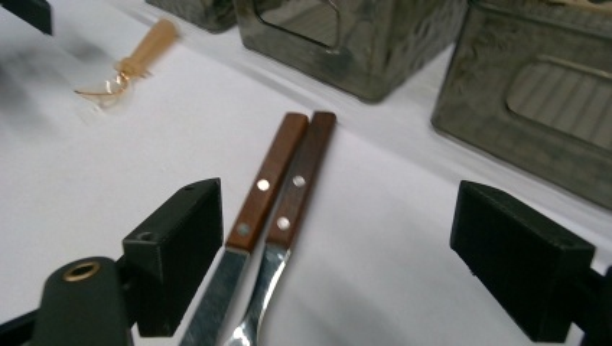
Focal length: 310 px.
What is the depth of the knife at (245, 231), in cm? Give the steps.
Actual size ~ 1.3 cm
Endpoints: (234, 226), (258, 237)
Apparent size = sqrt((258 - 234)**2 + (237 - 226)**2) = 26 px
Depth = focal length * actual size / apparent size = 310 * 1.3 / 26 = 15.5 cm
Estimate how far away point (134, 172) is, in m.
0.193
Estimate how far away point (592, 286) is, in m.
0.062
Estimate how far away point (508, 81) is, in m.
0.152
